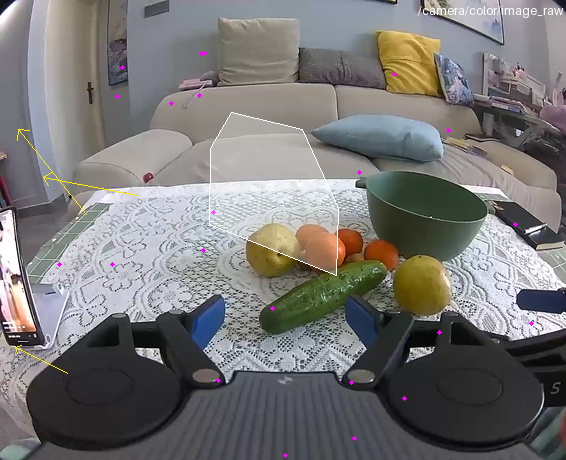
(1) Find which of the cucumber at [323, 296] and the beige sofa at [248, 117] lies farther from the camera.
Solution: The beige sofa.
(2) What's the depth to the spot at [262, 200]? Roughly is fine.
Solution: 21 inches.
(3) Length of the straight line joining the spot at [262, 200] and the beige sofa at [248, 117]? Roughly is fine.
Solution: 35 inches.
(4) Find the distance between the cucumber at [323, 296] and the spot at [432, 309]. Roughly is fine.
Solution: 5 inches.
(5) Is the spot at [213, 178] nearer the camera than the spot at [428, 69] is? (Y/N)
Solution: Y.
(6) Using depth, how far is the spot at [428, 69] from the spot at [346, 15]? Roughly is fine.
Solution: 23 inches.
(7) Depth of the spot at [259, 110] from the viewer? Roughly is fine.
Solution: 48 inches.
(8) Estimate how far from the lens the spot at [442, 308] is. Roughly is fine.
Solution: 9 inches.
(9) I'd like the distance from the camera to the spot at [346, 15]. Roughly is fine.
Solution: 44 inches.
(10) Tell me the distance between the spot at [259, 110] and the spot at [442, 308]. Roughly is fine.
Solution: 49 inches.
